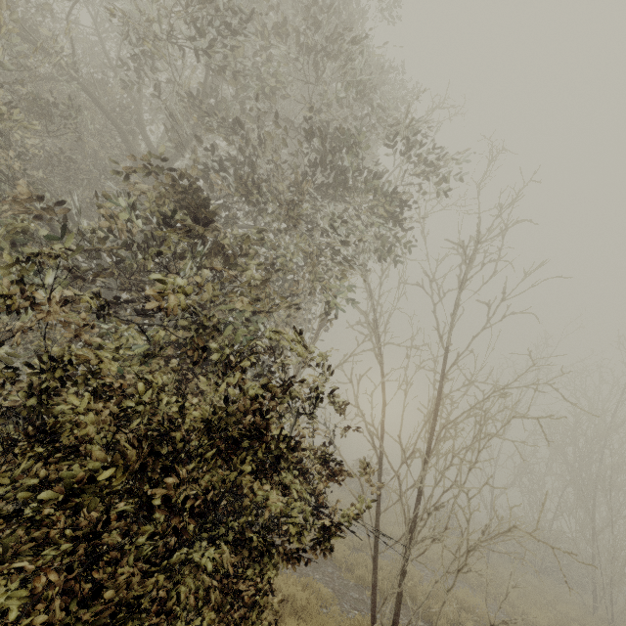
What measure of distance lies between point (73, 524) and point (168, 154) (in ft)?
33.2

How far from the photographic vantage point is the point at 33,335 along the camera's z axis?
7117 millimetres

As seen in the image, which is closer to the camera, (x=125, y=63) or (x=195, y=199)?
(x=195, y=199)

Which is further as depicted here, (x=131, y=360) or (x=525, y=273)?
(x=525, y=273)

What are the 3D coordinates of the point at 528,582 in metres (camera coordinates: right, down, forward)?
(10.56, 13.20, 15.33)

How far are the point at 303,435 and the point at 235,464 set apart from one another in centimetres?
72

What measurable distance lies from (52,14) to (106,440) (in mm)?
10095

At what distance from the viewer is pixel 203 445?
2.10m

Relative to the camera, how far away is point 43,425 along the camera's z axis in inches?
103

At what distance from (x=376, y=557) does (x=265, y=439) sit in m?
5.94

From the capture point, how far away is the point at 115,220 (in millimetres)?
4176

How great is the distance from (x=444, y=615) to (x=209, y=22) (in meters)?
15.3

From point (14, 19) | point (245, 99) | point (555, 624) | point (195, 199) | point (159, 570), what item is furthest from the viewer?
point (555, 624)

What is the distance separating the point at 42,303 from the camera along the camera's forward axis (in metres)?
2.35

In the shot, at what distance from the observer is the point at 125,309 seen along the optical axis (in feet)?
17.7

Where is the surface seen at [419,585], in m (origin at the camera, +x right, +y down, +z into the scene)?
(3.70, 9.51, 10.92)

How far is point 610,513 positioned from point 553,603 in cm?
506

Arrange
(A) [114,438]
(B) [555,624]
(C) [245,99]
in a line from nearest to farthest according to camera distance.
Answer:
(A) [114,438], (C) [245,99], (B) [555,624]

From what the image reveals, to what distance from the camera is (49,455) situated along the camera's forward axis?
201cm

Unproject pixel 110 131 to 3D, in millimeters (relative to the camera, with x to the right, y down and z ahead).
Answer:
(-6363, -5688, 9812)

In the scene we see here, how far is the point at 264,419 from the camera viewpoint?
239 centimetres

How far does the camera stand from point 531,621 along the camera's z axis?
36.5ft

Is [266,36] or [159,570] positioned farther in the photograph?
[266,36]
